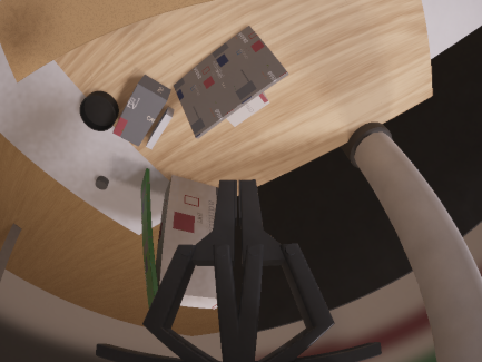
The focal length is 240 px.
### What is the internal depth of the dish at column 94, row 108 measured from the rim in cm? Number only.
1.2

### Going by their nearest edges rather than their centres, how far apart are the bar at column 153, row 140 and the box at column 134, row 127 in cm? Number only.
0.9

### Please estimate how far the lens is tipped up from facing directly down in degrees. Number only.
45

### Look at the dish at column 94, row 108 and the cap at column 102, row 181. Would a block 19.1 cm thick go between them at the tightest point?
No

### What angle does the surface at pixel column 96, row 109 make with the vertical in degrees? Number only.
90

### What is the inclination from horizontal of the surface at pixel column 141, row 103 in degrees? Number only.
0

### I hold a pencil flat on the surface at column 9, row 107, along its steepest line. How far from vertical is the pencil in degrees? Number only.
90

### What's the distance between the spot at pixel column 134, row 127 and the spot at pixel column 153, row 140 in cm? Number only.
3.7

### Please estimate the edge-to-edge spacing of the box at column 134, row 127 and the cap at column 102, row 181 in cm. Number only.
12.4

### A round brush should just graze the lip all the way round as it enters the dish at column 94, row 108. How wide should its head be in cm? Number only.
5.2

